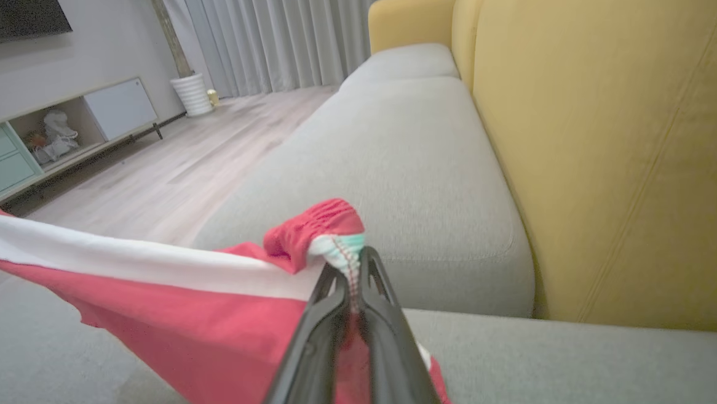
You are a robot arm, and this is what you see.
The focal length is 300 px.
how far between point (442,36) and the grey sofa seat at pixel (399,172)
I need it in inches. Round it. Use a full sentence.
From point (442,36) to the grey sofa seat at pixel (399,172) it is 85 in.
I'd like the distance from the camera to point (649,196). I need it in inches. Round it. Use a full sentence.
The camera's distance to point (649,196) comes out to 10 in.
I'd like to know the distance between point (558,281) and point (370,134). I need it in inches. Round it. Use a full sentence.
The real-world distance between point (558,281) and point (370,134) is approximately 19 in.
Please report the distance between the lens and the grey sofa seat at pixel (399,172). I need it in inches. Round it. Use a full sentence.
From the lens, the grey sofa seat at pixel (399,172) is about 22 in away.
